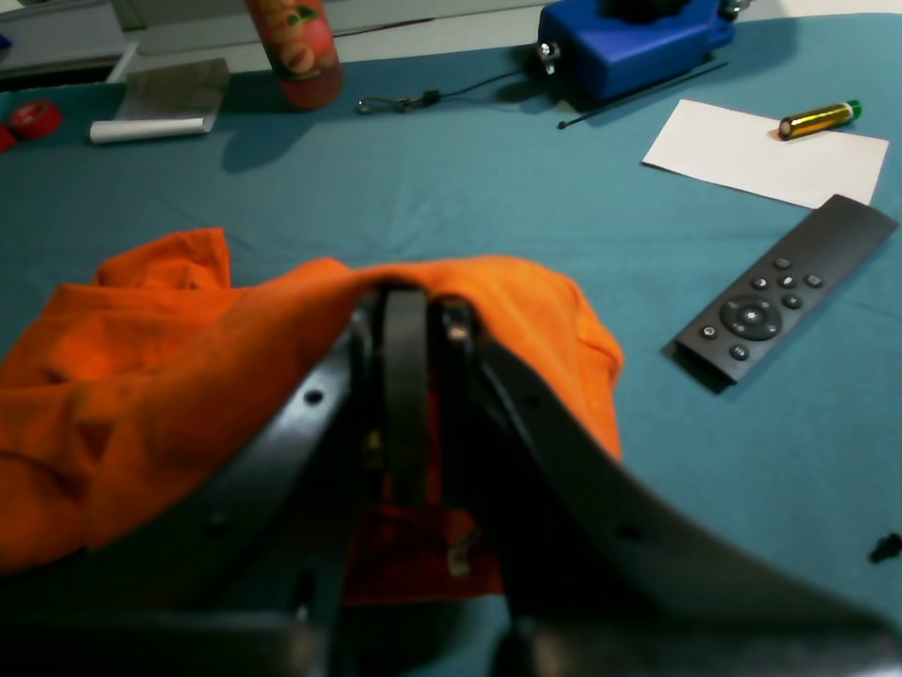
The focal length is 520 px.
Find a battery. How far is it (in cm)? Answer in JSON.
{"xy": [821, 118], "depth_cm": 36.4}
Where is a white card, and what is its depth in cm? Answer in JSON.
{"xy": [764, 160], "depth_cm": 36.3}
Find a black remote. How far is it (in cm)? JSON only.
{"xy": [783, 303], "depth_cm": 29.6}
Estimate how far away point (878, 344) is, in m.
0.288
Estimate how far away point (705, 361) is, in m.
0.286
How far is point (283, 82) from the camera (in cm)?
44.7
